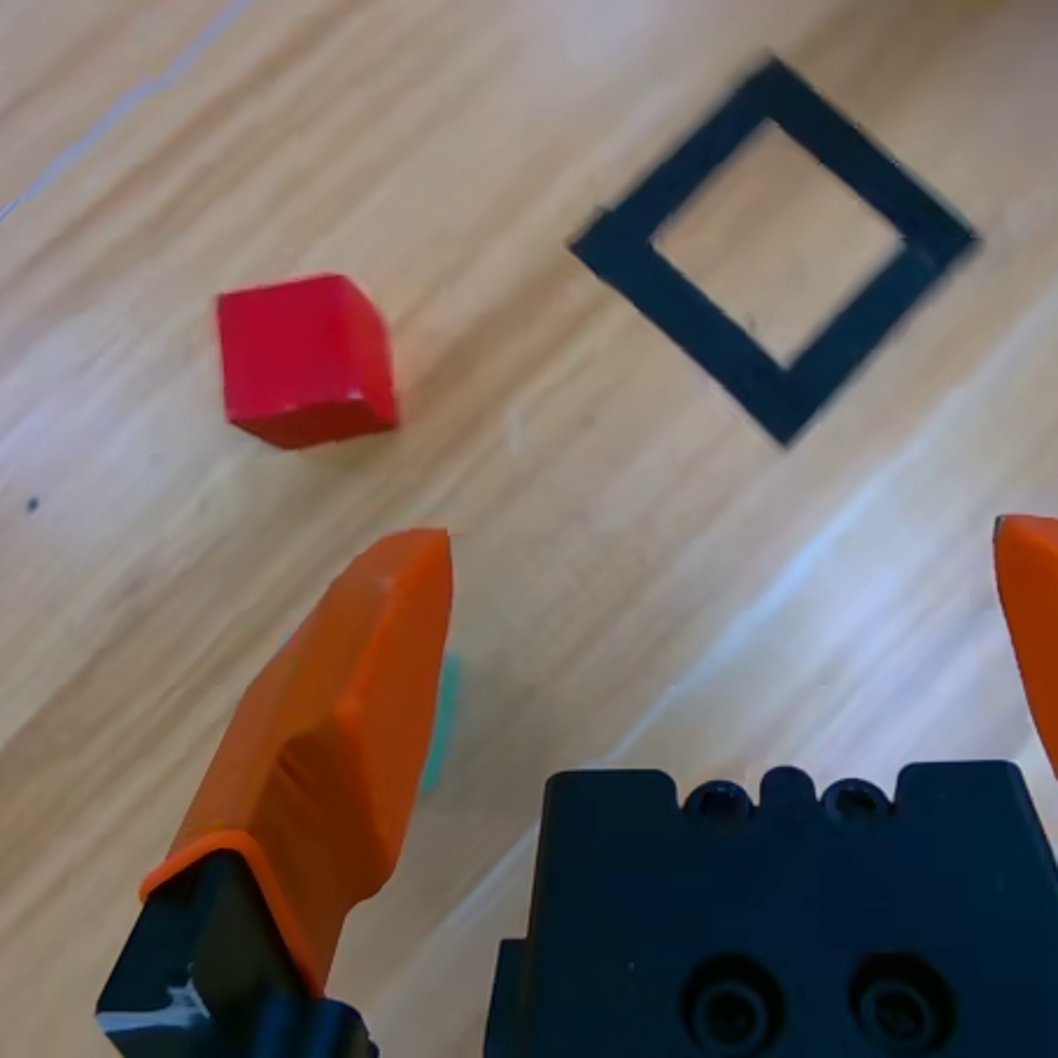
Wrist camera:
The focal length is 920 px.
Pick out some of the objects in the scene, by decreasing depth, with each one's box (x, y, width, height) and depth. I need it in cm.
black square tape outline: [571, 58, 405, 387]; 31.4 cm
teal object: [422, 653, 39, 142]; 29.3 cm
red cube: [217, 275, 181, 175]; 26.8 cm

